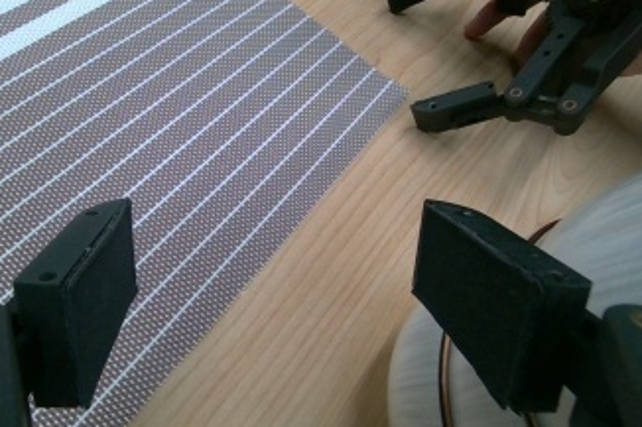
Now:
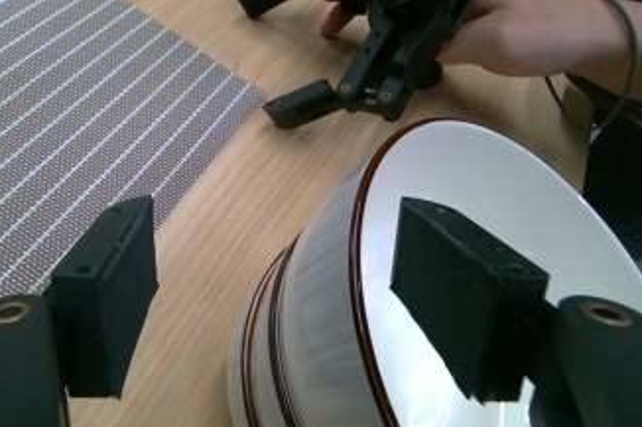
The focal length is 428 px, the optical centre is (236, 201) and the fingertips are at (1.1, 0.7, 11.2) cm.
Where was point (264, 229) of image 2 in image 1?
[405, 237]
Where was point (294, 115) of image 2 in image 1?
[446, 118]
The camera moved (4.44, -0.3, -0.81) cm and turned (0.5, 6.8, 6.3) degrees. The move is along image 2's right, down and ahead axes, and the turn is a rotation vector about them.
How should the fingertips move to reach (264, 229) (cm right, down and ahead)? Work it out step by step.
Same point in image 1: (405, 237)
Lens distortion: small
Corrected for the turn = (405, 237) rotated by (-0.5, -6.8, -6.3) degrees = (352, 224)
Shift in x = 352 - 264 = 88 px
Pixels from centre = 352 - 236 = 116 px
Depth = (focal length * move right - pixels from centre * move ahead) / shift = (428 * 4.44 - 116 * (-0.81)) / 88 = (1900.32 - (-93.96)) / 88 = 1994.28 / 88 = 22.7 cm
Right of the camera = (x - centre x) * depth / focal length = (264 - 236) * 22.7 / 428 = 1.5 cm
Down from the camera = (y - centre y) * depth / focal length = (229 - 201) * 22.7 / 428 = 1.5 cm
From the fingertips = (right, down, depth) - fingertips = (1.5, 1.5, 22.7) - (1.1, 0.7, 11.2) = (0.4, 0.8, 11.5) cm
Is that point where the fingertips would close? no
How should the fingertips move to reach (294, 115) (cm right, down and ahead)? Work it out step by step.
Same point in image 1: (446, 118)
Lens distortion: small
Corrected for the turn = (446, 118) rotated by (-0.5, -6.8, -6.3) degrees = (377, 107)
Shift in x = 377 - 294 = 83 px
Pixels from centre = 377 - 236 = 141 px
Depth = (focal length * move right - pixels from centre * move ahead) / shift = (428 * 4.44 - 141 * (-0.81)) / 83 = (1900.32 - (-114.21)) / 83 = 2014.53 / 83 = 24.3 cm
Right of the camera = (x - centre x) * depth / focal length = (294 - 236) * 24.3 / 428 = 3.3 cm
Down from the camera = (y - centre y) * depth / focal length = (115 - 201) * 24.3 / 428 = -4.9 cm
From the fingertips = (right, down, depth) - fingertips = (3.3, -4.9, 24.3) - (1.1, 0.7, 11.2) = (2.2, -5.6, 13.1) cm
Is that point where the fingertips would close? no
